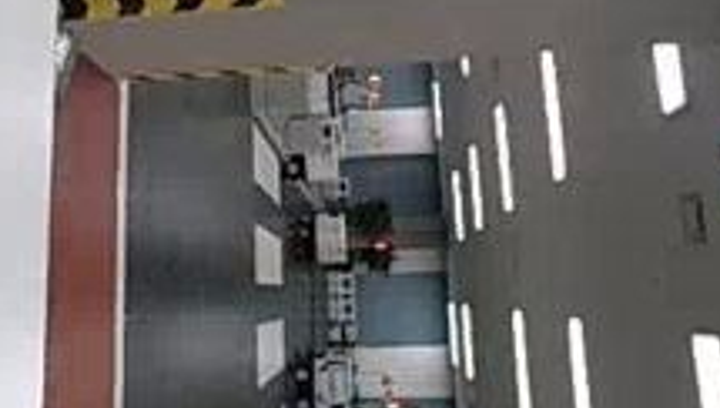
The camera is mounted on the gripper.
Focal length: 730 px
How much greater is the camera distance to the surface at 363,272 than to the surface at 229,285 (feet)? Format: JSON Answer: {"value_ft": 34.1}
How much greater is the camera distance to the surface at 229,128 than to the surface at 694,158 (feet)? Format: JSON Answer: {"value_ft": 5.4}
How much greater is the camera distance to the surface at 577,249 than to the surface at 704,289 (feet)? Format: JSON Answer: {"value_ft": 7.5}
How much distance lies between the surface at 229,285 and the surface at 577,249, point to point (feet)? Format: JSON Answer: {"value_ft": 9.4}
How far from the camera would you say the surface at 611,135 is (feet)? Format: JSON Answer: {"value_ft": 17.3}
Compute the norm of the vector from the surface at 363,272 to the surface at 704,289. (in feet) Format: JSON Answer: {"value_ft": 39.2}
